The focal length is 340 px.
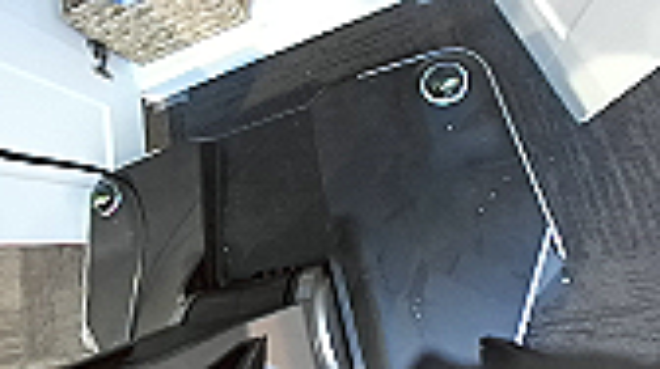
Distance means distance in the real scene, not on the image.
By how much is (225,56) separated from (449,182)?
61.0 centimetres

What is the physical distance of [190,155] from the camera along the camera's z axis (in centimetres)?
53.6

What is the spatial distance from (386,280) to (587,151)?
46.6 cm

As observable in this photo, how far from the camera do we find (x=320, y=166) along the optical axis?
1.497 feet

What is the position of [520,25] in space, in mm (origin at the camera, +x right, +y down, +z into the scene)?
(338, -275, 577)

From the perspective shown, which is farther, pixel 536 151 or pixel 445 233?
pixel 536 151

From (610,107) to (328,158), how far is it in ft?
1.706

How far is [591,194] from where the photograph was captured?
57.7 centimetres

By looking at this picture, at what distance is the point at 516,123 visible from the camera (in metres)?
0.634

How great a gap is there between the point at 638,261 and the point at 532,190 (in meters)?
0.348

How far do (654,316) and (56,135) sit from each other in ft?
3.394

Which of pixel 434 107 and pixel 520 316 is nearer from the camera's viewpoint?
pixel 520 316

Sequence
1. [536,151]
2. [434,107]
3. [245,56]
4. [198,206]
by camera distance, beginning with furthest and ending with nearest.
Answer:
[245,56] → [536,151] → [198,206] → [434,107]

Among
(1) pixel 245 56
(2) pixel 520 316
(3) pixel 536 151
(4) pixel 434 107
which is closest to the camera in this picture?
(2) pixel 520 316

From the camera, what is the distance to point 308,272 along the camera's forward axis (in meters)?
0.367

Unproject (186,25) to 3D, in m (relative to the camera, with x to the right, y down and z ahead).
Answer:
(-0.277, -0.335, 0.707)

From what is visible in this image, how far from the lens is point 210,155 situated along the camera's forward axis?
21.63 inches

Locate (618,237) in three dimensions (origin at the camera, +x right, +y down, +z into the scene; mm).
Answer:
(486, 82, 555)

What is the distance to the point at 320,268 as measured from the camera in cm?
37.6

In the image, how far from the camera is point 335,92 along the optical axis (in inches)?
18.82

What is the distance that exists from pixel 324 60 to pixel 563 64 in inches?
17.87

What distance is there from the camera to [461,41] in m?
0.689

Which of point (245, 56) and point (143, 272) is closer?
point (143, 272)
